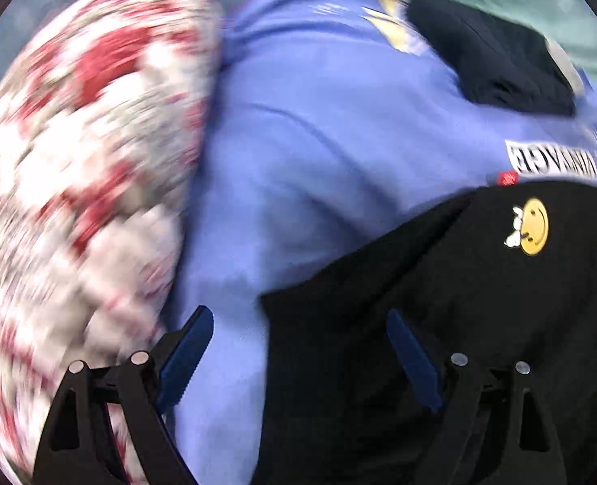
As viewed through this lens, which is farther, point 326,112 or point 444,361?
point 326,112

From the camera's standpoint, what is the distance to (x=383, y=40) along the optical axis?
18.8 cm

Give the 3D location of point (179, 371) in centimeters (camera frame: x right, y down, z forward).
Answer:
(-4.3, 4.7, 7.4)

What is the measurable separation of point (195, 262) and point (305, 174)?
0.101 metres

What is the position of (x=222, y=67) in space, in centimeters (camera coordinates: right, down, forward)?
(-8.6, -20.0, 22.2)

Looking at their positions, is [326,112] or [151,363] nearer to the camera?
[151,363]

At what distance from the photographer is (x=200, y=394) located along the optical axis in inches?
5.79

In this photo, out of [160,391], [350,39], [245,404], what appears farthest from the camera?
[350,39]

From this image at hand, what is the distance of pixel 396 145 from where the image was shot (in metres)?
0.159

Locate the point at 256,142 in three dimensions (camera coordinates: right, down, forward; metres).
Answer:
(-0.033, -0.079, 0.183)

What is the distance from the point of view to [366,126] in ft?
0.547

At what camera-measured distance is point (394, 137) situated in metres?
0.161

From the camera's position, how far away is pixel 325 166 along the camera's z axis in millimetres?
164

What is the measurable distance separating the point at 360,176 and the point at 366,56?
141 millimetres

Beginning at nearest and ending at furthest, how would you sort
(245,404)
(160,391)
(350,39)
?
(160,391) → (245,404) → (350,39)

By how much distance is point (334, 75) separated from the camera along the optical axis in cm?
18.6

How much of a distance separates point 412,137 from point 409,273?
0.101 m

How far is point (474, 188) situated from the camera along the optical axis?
14.2 cm

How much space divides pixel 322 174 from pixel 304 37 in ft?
0.619

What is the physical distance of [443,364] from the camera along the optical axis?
6.8 cm

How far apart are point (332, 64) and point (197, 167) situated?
15.8 centimetres

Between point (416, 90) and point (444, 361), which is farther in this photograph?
point (416, 90)

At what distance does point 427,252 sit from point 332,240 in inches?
2.35
